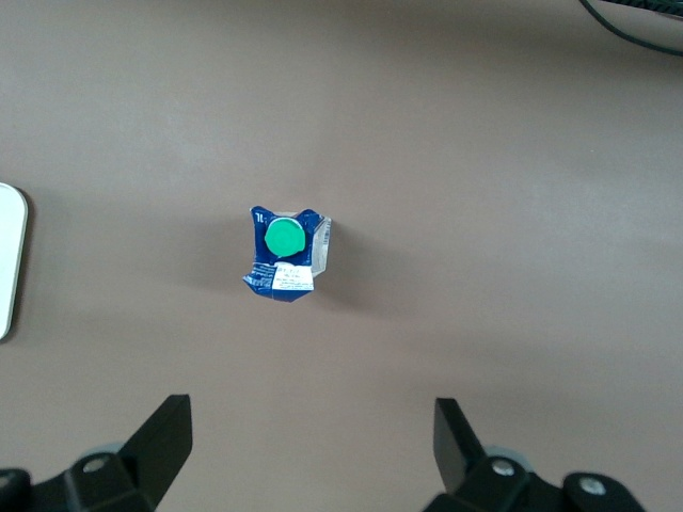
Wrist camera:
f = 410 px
**Question:** Quick sanity check: pixel <553, 365> more than 100 centimetres out from the camera?
**Answer:** no

**Question:** Let me know the depth of pixel <258, 189>. (Unit: cm) Use a full sentence.
**Answer:** Pixel <258, 189> sits 54.2 centimetres from the camera.

**Question:** what depth is pixel <612, 76> at
(Unit: cm) Use a full sentence.
**Answer:** Pixel <612, 76> sits 52.7 centimetres from the camera.

**Question:** Estimate depth: pixel <531, 475>. (Unit: cm) Use a full sentence.
**Answer:** From where the picture was taken, pixel <531, 475> is about 10.4 centimetres away.

**Question:** depth of pixel <462, 92>
(Unit: cm) Use a full sentence.
**Answer:** Along the camera's viewing axis, pixel <462, 92> is 53.0 centimetres out.

**Question:** Work out how far pixel <430, 52> is from the camera's viewpoint. (Unit: cm) Use a full sentence.
**Answer:** From the look of it, pixel <430, 52> is 52.6 centimetres from the camera.

**Question:** does pixel <548, 418> sit further than 20 centimetres away from the lens
**Answer:** yes

